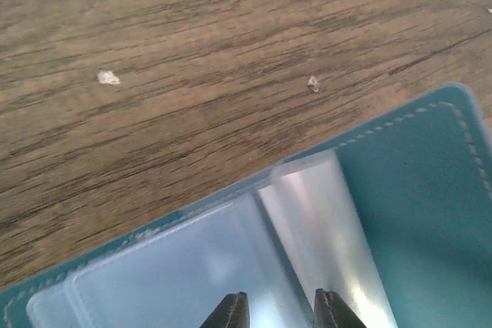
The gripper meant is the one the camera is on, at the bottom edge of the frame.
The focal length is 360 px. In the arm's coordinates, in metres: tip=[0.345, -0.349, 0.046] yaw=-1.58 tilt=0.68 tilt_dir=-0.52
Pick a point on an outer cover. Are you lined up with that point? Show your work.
Outer cover: pixel (451, 287)
Spot straight below the gripper: (252, 297)
Gap right in the image: about 0.044 m
Gap up in the image: about 0.006 m
Image right, in the arm's axes = (cos(yaw), sin(yaw)) = (cos(-1.58), sin(-1.58)) = (-0.009, -1.000)
Image up, in the arm's axes = (-sin(yaw), cos(yaw)) = (1.000, -0.009)
Move = gap right * image right + gap up * image up = 0.044 * (-0.009, -1.000) + 0.006 * (1.000, -0.009) = (0.006, -0.044) m
Goal = tip + move = (0.345, -0.349) + (0.006, -0.044) = (0.351, -0.393) m
Distance to move = sqrt(0.006^2 + (-0.044)^2) = 0.044 m
Lined up (within 0.02 m)? 0.044 >= 0.02, so no
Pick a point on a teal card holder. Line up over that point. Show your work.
Teal card holder: pixel (420, 178)
Spot straight below the gripper: (252, 297)
Gap right in the image: about 0.033 m
Gap up in the image: about 0.035 m
Image right, in the arm's axes = (cos(yaw), sin(yaw)) = (cos(-1.58), sin(-1.58)) = (-0.009, -1.000)
Image up, in the arm's axes = (-sin(yaw), cos(yaw)) = (1.000, -0.009)
Move = gap right * image right + gap up * image up = 0.033 * (-0.009, -1.000) + 0.035 * (1.000, -0.009) = (0.035, -0.033) m
Goal = tip + move = (0.345, -0.349) + (0.035, -0.033) = (0.380, -0.382) m
Distance to move = sqrt(0.035^2 + (-0.033)^2) = 0.048 m
Lined up before the move (within 0.02 m)? 0.048 >= 0.02, so no
